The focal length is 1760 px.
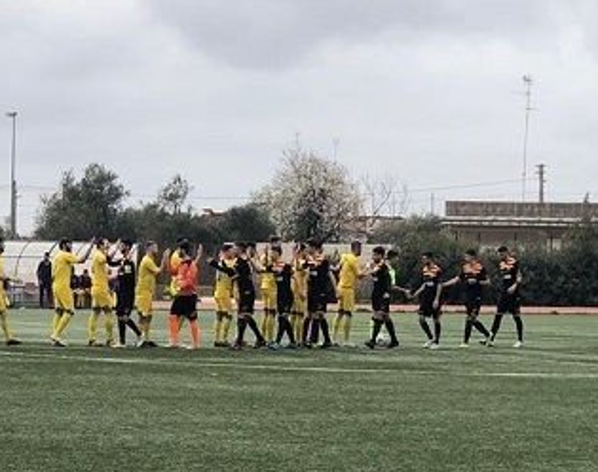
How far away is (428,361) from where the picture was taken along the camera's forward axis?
28430 mm

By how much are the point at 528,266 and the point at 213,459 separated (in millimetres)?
56794

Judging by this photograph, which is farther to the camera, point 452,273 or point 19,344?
point 452,273

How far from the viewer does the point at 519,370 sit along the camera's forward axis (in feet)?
85.7

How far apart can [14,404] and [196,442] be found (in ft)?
13.0

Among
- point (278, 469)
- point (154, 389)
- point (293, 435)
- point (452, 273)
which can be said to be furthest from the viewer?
point (452, 273)

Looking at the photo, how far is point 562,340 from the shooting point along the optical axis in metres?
37.5

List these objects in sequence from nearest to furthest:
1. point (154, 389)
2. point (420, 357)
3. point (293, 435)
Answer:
point (293, 435), point (154, 389), point (420, 357)

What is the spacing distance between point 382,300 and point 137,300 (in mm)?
4479

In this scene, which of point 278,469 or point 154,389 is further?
point 154,389

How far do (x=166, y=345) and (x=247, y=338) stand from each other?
4.62m

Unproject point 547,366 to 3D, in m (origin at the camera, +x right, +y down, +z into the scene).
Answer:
(3.87, 2.04, 27.27)

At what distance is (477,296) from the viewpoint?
3427 cm

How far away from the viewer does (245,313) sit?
31169mm

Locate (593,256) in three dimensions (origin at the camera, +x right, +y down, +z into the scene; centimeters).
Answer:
(1183, 84, 7044)

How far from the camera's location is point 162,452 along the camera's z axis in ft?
47.6

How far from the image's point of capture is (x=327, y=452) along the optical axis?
14.6 metres

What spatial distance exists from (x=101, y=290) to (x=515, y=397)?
1171 cm

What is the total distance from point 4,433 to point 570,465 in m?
5.14

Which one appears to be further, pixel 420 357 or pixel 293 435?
pixel 420 357

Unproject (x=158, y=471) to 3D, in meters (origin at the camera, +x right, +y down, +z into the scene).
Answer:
(-1.06, 1.78, 13.28)

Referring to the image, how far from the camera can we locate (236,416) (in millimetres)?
17804

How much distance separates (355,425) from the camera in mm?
16908
